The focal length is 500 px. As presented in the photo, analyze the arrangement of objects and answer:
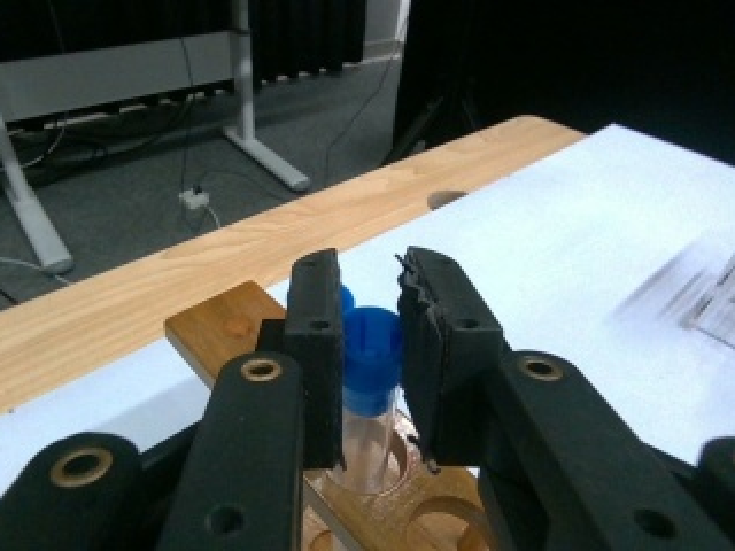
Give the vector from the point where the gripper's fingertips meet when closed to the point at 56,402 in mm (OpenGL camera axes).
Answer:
(-147, -53, -110)

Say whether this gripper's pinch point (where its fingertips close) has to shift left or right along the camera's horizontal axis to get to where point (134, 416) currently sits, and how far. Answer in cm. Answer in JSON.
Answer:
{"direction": "left", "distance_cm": 10.8}

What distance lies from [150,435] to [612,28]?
1.185 metres

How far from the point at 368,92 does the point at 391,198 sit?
2.053 meters

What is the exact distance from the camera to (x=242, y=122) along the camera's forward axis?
1706mm

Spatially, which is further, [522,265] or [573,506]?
[522,265]

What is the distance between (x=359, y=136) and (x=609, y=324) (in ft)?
5.704

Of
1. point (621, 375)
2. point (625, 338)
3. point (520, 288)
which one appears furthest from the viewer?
point (520, 288)

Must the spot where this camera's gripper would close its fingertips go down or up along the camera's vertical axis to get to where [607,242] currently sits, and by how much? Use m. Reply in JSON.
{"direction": "up", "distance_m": 0.032}

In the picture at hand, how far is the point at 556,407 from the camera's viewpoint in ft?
0.212

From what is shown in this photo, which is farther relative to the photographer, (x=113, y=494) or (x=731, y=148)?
(x=731, y=148)

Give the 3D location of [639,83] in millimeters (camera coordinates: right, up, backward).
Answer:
(545, 387, -1050)

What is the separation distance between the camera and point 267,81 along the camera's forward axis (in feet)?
7.345

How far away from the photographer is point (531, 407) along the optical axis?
64 mm

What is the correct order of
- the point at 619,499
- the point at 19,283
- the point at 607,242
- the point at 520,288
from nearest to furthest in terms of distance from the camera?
the point at 619,499 → the point at 520,288 → the point at 607,242 → the point at 19,283

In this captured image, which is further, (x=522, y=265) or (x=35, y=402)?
(x=522, y=265)

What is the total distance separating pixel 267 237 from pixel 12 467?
222 mm

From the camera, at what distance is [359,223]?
0.401 metres

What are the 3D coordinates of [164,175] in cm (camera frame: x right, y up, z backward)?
(-66.8, 32.8, -158.4)

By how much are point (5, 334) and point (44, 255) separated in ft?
3.557

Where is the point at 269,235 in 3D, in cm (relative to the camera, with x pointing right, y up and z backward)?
(-7.5, 3.1, -37.8)

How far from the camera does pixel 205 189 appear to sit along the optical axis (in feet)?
5.063

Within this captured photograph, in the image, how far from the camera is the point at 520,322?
304mm

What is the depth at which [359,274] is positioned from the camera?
0.322 meters

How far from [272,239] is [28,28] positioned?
1.611 metres

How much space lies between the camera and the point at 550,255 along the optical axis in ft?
1.182

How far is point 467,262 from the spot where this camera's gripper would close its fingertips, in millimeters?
240
